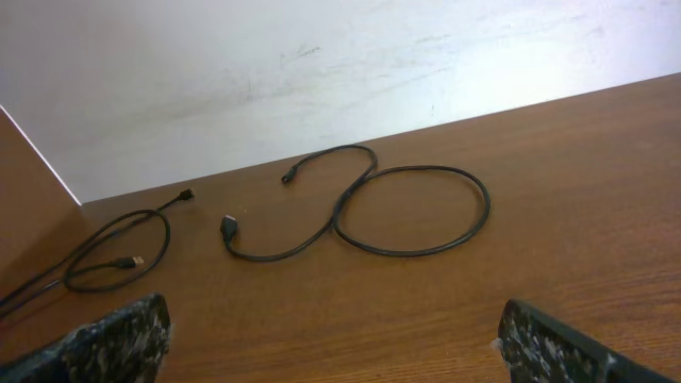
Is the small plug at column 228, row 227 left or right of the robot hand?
Left.

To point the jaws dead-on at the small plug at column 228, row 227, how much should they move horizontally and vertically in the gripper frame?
The gripper should go 149mm left and 169mm down.

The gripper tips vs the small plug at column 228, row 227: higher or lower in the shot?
In the shot, the gripper tips appear lower than the small plug at column 228, row 227.

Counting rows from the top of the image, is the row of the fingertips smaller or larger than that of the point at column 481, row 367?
The row number is smaller for the fingertips.

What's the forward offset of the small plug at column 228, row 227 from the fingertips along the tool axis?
Close to 317mm.

